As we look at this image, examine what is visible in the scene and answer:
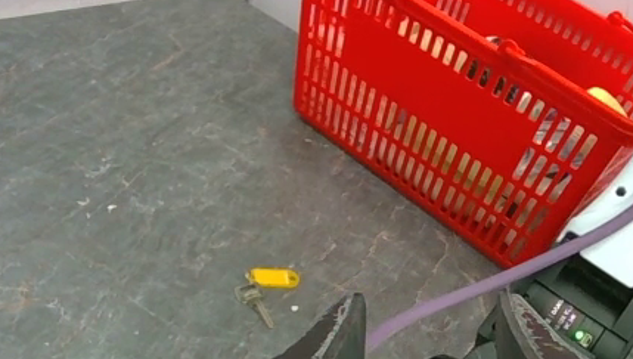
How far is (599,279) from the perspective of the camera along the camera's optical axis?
323 millimetres

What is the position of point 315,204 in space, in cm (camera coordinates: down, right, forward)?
(2.9, 0.1, 73.3)

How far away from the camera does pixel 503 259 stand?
70.7 cm

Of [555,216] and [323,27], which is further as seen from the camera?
[323,27]

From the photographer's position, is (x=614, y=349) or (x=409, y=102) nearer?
(x=614, y=349)

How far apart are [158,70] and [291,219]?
308mm

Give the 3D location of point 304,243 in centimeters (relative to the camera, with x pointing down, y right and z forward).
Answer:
(6.7, -1.0, 67.6)

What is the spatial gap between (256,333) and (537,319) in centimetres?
47.2

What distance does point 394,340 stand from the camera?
595mm

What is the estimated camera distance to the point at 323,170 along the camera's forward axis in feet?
2.594

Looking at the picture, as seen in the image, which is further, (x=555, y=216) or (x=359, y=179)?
(x=359, y=179)

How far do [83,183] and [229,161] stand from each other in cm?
15.5

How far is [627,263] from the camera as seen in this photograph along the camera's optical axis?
1.033 ft

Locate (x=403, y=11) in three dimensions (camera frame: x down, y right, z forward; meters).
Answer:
(-0.174, 0.092, 0.669)

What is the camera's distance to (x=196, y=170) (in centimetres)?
73.3

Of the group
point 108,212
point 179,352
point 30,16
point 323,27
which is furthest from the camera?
point 30,16

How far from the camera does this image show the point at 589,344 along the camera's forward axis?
0.308 meters

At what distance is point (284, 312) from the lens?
1.949 feet

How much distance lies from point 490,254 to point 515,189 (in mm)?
101

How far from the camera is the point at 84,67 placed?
0.847 m

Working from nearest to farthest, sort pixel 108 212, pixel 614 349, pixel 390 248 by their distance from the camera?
pixel 614 349 < pixel 108 212 < pixel 390 248

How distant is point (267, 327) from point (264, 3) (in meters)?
0.761

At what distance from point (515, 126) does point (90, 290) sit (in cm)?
41.8
